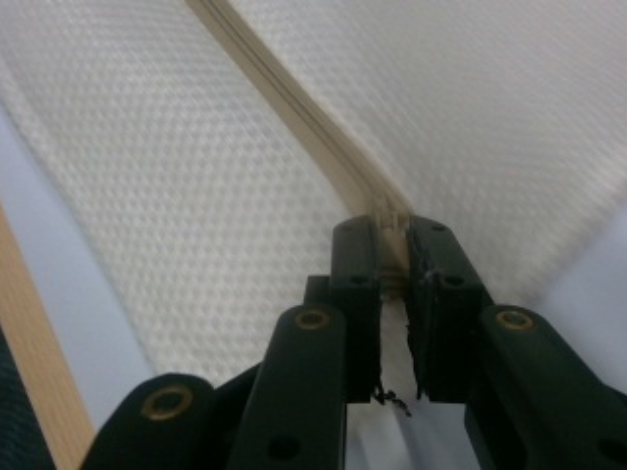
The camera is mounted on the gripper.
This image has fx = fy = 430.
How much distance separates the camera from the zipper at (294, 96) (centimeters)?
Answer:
12.6
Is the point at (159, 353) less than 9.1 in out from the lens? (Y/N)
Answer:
Y
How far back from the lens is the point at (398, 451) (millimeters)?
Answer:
89
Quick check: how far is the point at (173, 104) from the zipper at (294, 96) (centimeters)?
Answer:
3.6
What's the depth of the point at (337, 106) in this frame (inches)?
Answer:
4.9
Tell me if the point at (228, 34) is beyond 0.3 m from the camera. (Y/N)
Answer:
N
